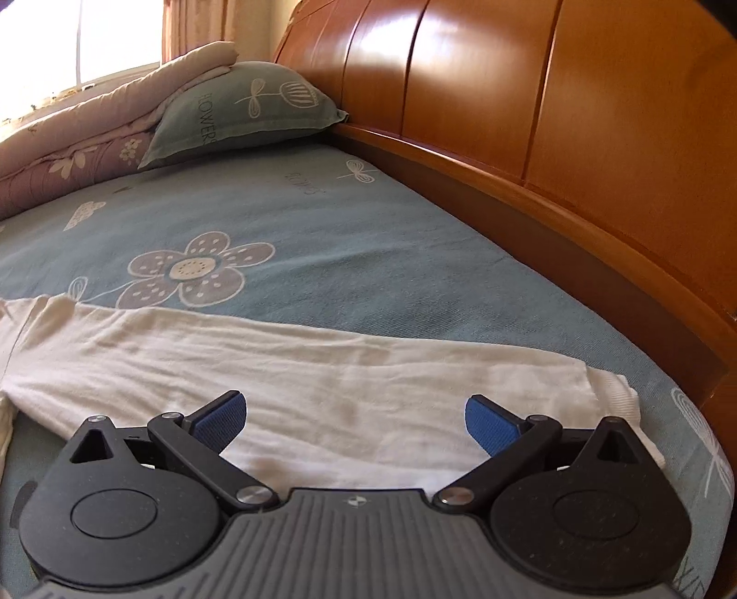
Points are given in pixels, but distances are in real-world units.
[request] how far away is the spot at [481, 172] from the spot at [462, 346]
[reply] Around 23.8 cm, point to point.
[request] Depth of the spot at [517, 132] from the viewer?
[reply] Roughly 30.4 cm from the viewpoint.
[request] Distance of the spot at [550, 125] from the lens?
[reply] Around 26.2 cm.
